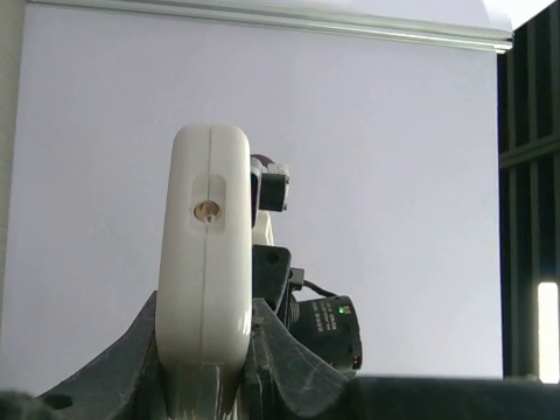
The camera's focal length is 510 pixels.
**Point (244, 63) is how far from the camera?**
Roughly 955 millimetres.

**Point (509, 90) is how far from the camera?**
Roughly 2798 millimetres.

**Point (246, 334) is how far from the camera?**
Roughly 94 millimetres.

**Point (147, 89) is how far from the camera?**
Roughly 903 millimetres.

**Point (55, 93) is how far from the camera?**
Roughly 855 millimetres.

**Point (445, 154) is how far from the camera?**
Roughly 1032 millimetres.

